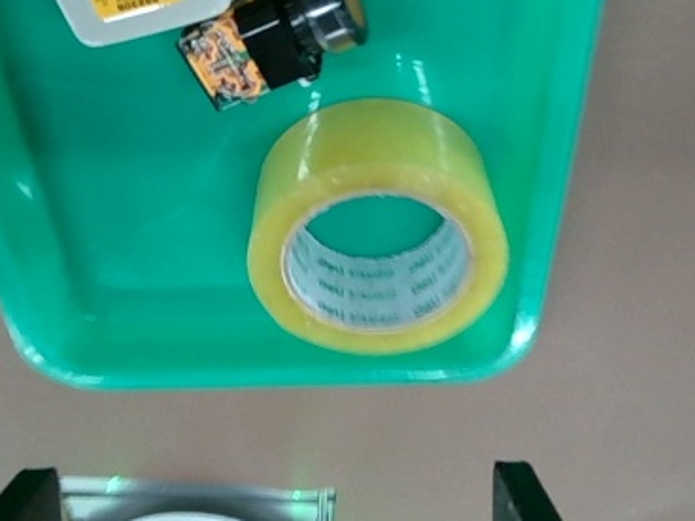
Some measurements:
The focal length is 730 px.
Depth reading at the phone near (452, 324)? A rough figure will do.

The camera can't see the phone from here.

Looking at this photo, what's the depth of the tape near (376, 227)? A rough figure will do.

36 cm

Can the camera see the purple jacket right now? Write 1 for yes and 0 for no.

0

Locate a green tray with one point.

(152, 214)

